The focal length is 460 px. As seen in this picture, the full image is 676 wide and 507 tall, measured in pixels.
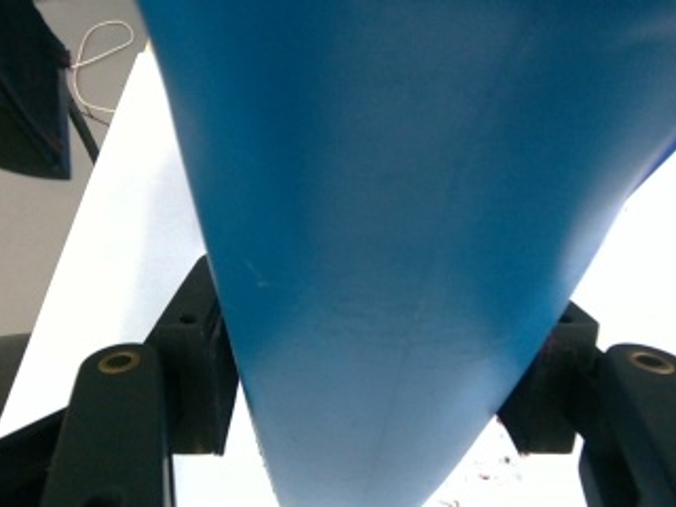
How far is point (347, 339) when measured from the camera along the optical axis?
6.2 centimetres

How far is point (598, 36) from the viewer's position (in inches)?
1.43

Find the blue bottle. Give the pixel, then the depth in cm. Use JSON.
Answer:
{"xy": [412, 212], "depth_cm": 4.7}

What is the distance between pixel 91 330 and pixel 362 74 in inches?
11.95

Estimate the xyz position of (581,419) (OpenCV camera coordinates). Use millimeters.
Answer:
(38, 26, 75)

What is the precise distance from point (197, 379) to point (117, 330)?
247 millimetres

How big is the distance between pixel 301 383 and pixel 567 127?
0.05m

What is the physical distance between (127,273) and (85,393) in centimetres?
27.7

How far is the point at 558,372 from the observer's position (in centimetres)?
7.8

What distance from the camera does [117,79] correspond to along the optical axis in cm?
143.0

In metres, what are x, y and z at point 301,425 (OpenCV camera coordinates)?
(-0.007, 0.030, 0.081)

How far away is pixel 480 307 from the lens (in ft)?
0.20

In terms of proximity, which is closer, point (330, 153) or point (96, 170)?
point (330, 153)

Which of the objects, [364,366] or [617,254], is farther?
[617,254]

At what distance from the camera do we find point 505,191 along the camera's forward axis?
0.151 ft

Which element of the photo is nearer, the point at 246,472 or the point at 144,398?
the point at 144,398

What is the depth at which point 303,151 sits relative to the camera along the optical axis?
0.04 meters

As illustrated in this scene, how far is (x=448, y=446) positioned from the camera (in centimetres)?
9.1
